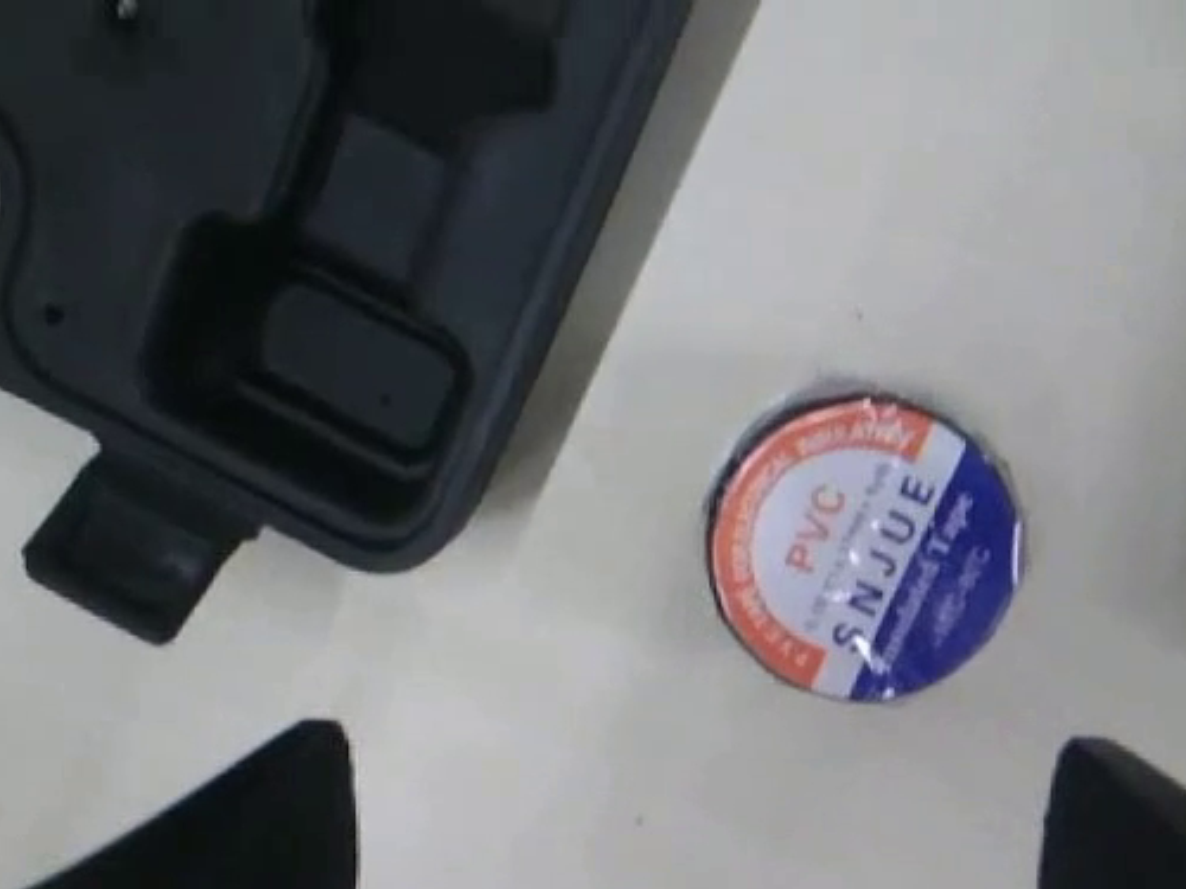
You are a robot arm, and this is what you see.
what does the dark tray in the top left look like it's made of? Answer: Black moulded plastic
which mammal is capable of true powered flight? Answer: The bat
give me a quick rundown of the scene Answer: A round roll of PVC tape with an orange, white and blue label sits on a pale surface. A black moulded tray with recessed compartments and a protruding tab fills the upper left. Two dark gripper fingers poke in at the bottom corners.
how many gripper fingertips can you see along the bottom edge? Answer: Two
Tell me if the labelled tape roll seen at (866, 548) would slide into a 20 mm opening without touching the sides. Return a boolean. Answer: False
